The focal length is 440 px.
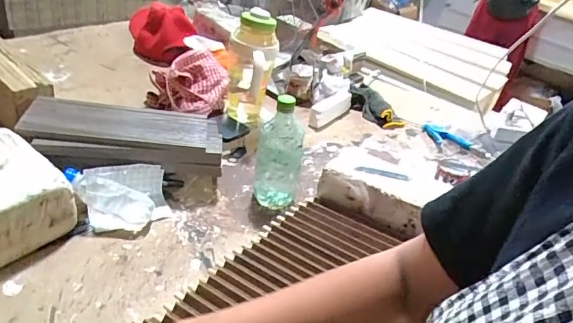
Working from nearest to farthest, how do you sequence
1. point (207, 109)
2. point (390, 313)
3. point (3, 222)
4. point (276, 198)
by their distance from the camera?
point (390, 313) → point (3, 222) → point (276, 198) → point (207, 109)

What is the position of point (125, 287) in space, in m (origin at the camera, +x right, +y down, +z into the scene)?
(-0.225, 0.176, 0.605)

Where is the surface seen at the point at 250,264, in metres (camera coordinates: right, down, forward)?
(-0.051, 0.146, 0.617)

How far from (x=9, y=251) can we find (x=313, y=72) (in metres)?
0.873

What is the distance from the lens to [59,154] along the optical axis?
2.370 feet

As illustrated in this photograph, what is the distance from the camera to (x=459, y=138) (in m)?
1.176

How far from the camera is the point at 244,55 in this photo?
955 mm

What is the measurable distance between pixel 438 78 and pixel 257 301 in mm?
1821

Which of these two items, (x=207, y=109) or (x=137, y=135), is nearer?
(x=137, y=135)

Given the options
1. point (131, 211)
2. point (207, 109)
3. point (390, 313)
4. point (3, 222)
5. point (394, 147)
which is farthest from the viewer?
point (394, 147)

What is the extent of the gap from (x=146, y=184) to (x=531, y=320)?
684 millimetres

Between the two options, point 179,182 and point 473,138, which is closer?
point 179,182

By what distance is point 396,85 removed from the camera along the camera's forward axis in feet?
5.076

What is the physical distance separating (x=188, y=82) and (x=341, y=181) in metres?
0.484

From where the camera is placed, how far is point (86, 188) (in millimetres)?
705

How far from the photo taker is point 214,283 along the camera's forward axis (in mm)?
579

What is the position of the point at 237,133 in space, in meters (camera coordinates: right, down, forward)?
(-0.109, -0.062, 0.968)

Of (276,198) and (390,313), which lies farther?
(276,198)

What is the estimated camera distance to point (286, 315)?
0.408 meters

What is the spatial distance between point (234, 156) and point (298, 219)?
289 mm

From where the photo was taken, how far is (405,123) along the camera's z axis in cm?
122.9

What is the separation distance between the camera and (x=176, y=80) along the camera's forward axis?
1021 millimetres

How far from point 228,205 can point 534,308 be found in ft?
2.088
